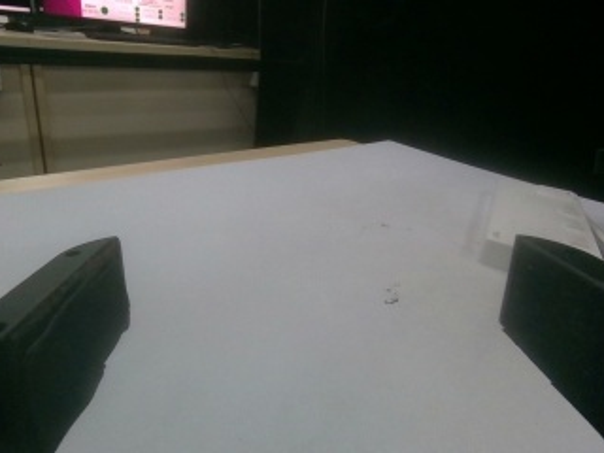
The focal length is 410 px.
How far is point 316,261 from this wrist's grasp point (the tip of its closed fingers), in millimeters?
218

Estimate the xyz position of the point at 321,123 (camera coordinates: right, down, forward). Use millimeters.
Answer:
(59, -318, 1277)

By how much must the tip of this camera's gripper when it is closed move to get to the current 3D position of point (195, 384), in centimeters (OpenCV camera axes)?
(-5.5, 7.1, 8.7)

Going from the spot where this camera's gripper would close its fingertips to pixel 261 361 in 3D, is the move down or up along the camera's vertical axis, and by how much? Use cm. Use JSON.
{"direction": "down", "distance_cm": 6.6}

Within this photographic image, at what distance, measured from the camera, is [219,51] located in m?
1.571

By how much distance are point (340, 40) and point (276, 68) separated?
0.362 metres

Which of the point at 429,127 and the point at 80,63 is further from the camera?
the point at 80,63

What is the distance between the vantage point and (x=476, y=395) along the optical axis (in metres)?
0.221

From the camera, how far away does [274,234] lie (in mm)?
362

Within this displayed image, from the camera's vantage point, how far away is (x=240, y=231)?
1.184 ft

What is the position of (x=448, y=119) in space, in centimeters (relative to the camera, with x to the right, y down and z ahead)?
(29.8, -21.9, 86.3)

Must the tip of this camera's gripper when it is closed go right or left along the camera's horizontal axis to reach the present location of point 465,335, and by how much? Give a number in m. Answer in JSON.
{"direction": "right", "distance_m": 0.102}

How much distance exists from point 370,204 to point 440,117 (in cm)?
51.0

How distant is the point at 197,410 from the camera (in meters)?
0.187

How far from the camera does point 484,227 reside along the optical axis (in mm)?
444

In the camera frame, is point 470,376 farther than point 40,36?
No

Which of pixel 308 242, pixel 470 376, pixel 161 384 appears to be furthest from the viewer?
pixel 308 242

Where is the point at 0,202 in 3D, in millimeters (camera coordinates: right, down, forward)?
(-274, -21, 352)

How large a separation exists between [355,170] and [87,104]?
116.0 cm

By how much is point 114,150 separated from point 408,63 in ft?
3.502

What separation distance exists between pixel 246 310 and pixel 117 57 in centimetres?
136.7

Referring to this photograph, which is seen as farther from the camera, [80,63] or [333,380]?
[80,63]

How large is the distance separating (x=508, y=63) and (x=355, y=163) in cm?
38.0

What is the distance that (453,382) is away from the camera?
0.228 meters

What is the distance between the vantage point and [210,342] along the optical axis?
229mm

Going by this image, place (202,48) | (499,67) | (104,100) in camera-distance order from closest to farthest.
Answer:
(499,67) < (104,100) < (202,48)

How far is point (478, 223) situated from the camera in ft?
1.484
